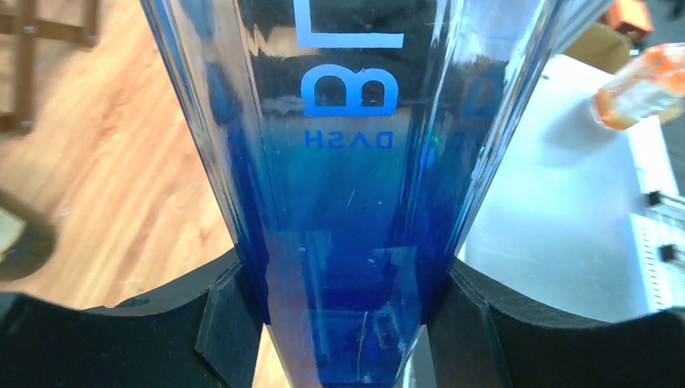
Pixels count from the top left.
camera to the spot at pixel column 342, row 213 distance pls Answer: 78 millimeters.
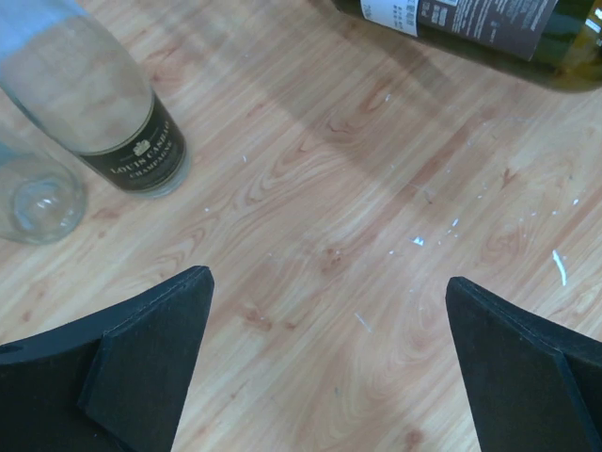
camera to the spot at pixel column 315, row 348 distance pls Answer: 362 millimeters.
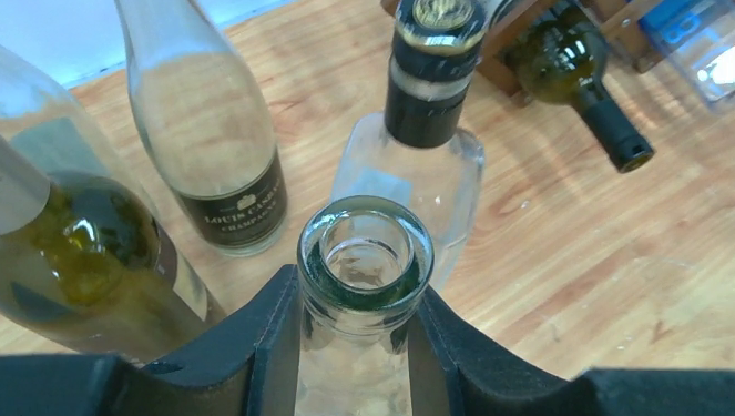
camera to the spot at pixel column 358, row 180 distance pls Answer: 212 millimeters.
